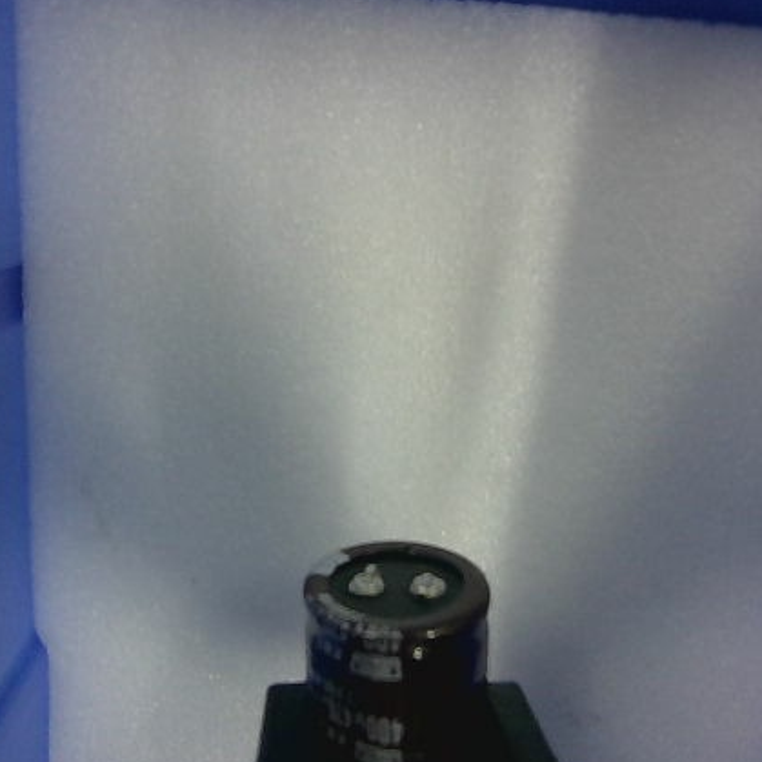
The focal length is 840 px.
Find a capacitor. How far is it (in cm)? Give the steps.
Position in the image: (395, 637)
Edges: (315, 701), (471, 701)
Size in pixels = 471 - 315 = 156 px
Real size: about 2.5 cm
Distance = focal length * real size / size in pixels = 840 * 2.5 / 156 = 13.5 cm
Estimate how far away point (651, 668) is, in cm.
19.3
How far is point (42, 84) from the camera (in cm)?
15.7
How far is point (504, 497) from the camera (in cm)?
18.2
